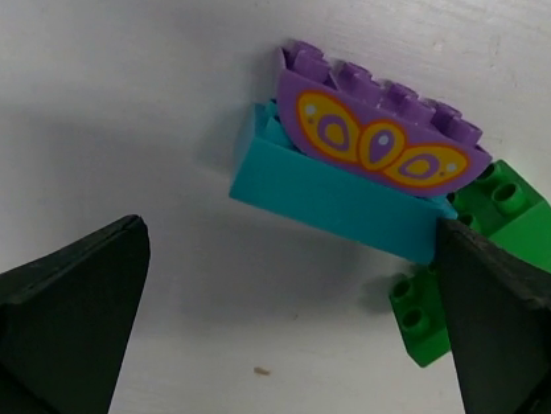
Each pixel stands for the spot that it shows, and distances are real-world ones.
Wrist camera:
the point at (231, 237)–the point at (213, 48) distance - 7 centimeters.
the point at (452, 89) depth from viewpoint - 16 centimeters.
camera-to-point at (227, 365) distance - 21 centimeters.
depth at the point at (213, 48) - 15 centimeters.
